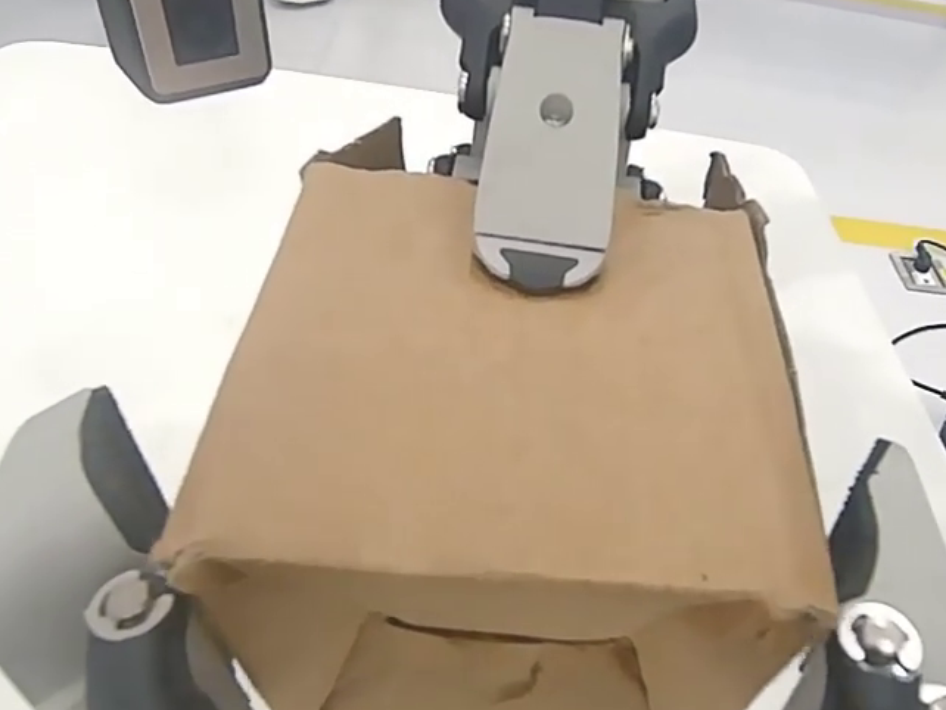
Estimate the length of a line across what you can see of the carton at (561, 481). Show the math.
Actual size ~ 8.0 cm
Endpoints: (197, 445), (820, 507)
Apparent size = sqrt((820 - 197)**2 + (507 - 445)**2) = 626 px
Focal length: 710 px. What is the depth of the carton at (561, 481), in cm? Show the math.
Distance from the camera = focal length * actual size / apparent size = 710 * 8.0 / 626 = 9.1 cm
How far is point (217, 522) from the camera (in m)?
0.085
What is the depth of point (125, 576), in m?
0.086
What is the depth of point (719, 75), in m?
2.098
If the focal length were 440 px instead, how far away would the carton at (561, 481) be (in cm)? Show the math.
Distance from the camera = focal length * actual size / apparent size = 440 * 8.0 / 626 = 5.6 cm
